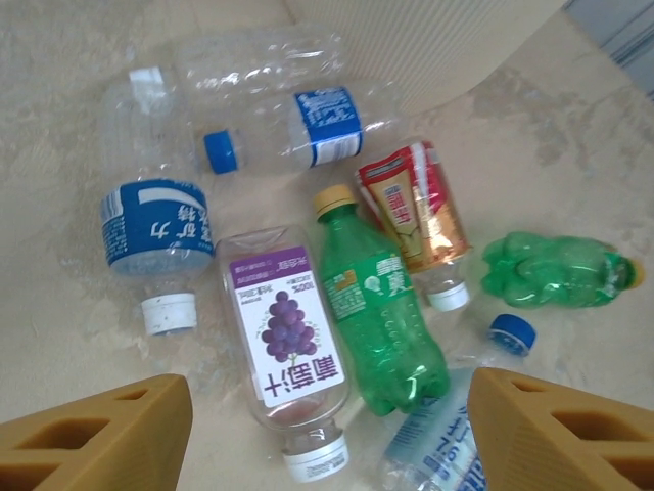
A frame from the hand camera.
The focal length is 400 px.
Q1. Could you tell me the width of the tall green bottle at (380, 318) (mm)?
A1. The tall green bottle at (380, 318): about 55 mm.

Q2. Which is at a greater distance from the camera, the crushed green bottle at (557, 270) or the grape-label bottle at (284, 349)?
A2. Farther: the crushed green bottle

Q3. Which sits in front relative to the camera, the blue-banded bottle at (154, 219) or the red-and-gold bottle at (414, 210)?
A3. The blue-banded bottle is closest.

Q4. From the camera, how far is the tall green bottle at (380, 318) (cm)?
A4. 25.6 cm or so.

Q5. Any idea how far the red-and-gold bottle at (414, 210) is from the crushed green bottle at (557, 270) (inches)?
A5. Roughly 4.9 in.

